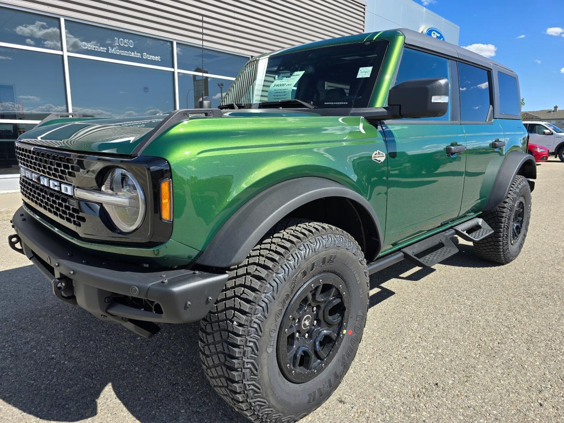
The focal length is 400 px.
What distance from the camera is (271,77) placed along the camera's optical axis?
310cm

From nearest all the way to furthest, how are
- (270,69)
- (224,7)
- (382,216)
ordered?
(382,216)
(270,69)
(224,7)

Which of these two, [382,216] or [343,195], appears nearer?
[343,195]

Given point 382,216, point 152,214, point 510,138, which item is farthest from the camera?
point 510,138

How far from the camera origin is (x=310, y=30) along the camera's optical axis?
39.6ft

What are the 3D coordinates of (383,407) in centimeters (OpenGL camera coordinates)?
(50, -98, -201)

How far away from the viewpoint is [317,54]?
2873 millimetres

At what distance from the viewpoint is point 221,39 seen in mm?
9852

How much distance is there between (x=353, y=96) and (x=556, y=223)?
5216 millimetres

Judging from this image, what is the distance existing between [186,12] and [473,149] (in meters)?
7.92

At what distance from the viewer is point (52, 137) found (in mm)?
2047

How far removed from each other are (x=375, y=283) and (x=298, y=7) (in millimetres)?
10280

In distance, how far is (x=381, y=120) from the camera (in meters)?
2.36

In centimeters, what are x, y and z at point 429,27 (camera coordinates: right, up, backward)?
(601, 746, -1633)

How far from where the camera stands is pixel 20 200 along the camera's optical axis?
6660 mm

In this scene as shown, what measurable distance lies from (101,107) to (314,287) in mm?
7750

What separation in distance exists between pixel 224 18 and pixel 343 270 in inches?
369

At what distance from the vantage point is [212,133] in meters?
1.63

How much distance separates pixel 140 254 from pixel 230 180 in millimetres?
462

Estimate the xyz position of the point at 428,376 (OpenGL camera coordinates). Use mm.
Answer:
(820, -926, -2248)

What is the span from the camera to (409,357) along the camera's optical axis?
2.45 meters

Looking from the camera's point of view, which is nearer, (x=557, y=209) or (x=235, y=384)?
(x=235, y=384)

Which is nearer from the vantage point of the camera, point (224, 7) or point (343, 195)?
point (343, 195)
